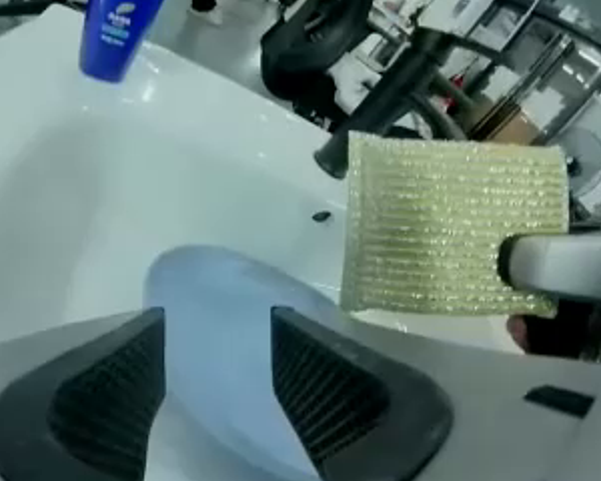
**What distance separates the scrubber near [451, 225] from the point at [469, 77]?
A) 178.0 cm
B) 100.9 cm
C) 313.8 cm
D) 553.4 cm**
D

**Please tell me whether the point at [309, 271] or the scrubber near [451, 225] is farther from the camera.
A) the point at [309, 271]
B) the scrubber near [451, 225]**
A

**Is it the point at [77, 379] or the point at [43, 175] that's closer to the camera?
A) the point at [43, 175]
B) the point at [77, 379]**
B

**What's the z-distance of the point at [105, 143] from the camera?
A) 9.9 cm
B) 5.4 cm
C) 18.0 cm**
C

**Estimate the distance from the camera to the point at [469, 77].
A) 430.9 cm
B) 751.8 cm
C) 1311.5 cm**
A

